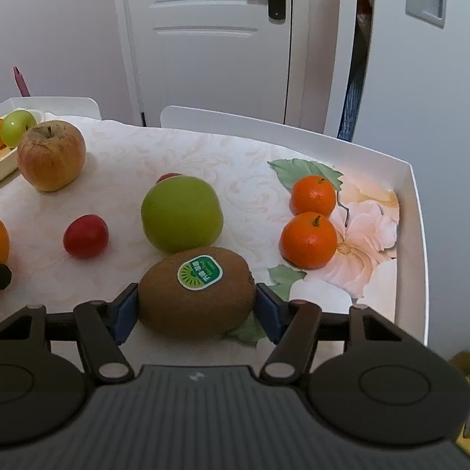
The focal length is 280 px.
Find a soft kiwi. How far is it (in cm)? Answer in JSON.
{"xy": [174, 310], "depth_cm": 11.7}
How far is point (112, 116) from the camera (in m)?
1.344
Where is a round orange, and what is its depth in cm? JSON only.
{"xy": [309, 239], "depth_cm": 17.0}
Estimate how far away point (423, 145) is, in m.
0.239
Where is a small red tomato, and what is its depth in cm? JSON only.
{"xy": [85, 237], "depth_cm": 18.7}
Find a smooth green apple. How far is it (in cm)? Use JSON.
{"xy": [18, 121], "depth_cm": 30.1}
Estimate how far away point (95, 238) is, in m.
0.189
